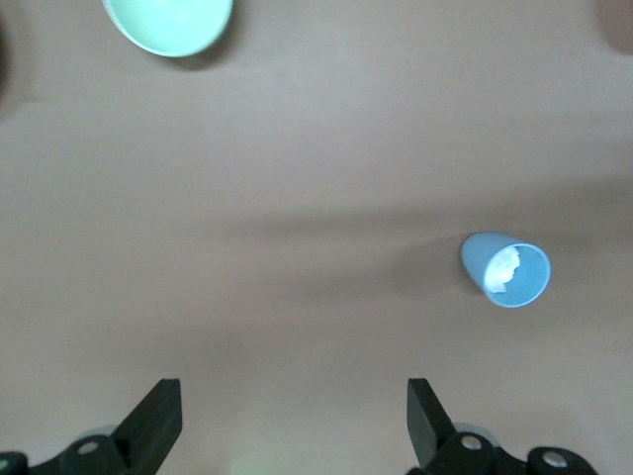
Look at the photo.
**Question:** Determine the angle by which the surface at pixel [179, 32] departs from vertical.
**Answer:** 70°

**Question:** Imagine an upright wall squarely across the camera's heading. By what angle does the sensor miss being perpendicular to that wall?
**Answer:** 16°

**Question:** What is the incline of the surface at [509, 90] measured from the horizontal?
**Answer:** 0°

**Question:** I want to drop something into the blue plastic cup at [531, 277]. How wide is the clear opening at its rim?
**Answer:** 76 millimeters

